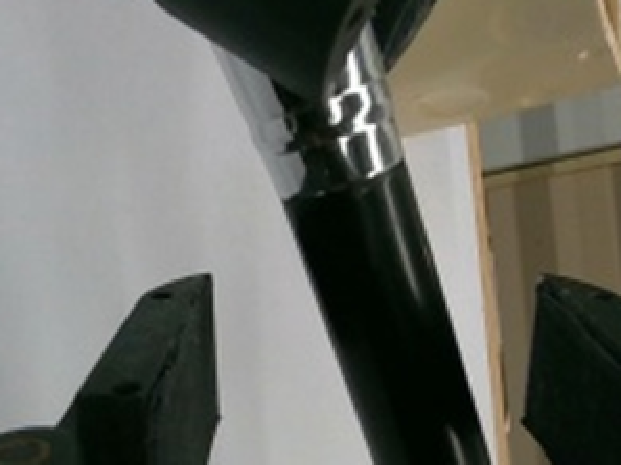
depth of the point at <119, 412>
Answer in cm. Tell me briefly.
Looks like 6.6 cm.
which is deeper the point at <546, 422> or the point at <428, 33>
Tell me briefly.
The point at <428, 33> is farther.
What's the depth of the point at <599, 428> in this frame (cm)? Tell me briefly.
Approximately 7.8 cm.
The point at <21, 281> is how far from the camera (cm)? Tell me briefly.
The camera is 15.5 cm from the point at <21, 281>.
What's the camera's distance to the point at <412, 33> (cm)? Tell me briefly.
About 10.6 cm.
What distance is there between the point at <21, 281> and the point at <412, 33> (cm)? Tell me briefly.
~10.2 cm
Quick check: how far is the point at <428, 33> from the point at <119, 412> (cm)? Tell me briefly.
They're about 21.4 cm apart.
